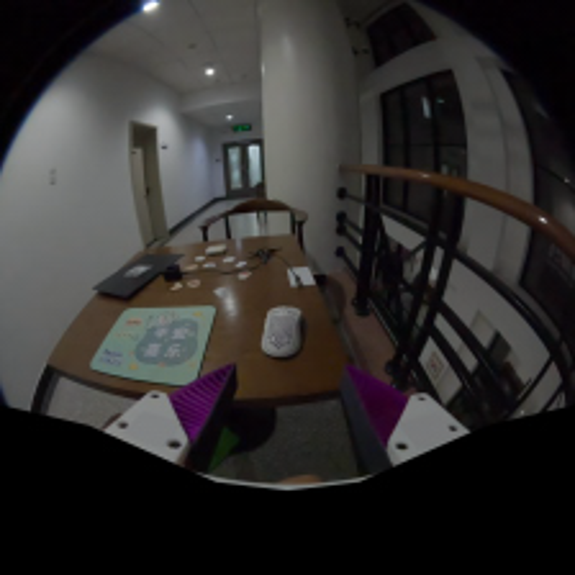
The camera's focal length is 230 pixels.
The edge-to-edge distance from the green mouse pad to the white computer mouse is 10.5 cm.
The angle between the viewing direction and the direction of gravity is 59 degrees.
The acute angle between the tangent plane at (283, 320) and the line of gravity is 82 degrees.
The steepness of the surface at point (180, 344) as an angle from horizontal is 1 degree.
